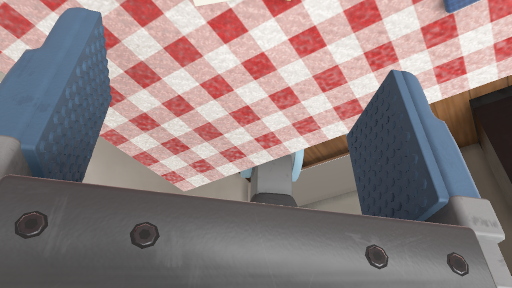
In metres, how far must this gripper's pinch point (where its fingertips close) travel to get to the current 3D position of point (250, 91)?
0.23

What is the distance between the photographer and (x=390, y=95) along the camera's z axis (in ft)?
0.40

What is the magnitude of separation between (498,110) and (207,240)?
157.5 centimetres

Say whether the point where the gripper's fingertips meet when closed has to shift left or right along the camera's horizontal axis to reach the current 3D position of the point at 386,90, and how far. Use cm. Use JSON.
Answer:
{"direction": "right", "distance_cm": 4.9}

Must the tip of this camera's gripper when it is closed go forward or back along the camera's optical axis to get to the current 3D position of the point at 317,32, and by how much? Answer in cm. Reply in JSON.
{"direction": "forward", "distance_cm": 17.8}

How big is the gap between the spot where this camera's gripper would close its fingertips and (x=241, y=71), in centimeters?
21.7

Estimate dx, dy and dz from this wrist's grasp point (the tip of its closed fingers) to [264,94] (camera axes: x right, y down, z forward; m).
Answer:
(0.013, -0.029, 0.235)

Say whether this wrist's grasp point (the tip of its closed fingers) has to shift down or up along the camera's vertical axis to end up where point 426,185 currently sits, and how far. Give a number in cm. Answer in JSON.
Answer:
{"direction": "down", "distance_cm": 3.3}

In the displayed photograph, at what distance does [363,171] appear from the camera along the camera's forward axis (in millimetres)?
131

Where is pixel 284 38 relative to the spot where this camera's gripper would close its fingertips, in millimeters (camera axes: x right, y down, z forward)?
(29, -70, 182)

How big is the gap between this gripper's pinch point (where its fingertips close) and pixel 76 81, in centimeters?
5.6

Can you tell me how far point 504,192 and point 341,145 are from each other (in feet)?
2.18

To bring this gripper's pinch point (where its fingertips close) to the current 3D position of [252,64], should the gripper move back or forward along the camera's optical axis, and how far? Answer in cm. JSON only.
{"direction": "forward", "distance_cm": 20.5}

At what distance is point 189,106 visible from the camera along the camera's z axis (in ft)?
1.24

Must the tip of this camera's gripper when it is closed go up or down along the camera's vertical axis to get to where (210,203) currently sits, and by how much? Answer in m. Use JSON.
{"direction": "down", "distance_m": 0.033}

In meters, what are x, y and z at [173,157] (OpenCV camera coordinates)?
(-0.103, 0.017, 0.450)

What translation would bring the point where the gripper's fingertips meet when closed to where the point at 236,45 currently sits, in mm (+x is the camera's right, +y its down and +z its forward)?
(-13, -66, 188)

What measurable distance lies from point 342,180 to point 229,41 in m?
1.55

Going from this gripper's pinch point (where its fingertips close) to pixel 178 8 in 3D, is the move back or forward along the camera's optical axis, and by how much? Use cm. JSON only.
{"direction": "forward", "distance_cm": 16.0}

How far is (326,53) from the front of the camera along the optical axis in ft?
1.06
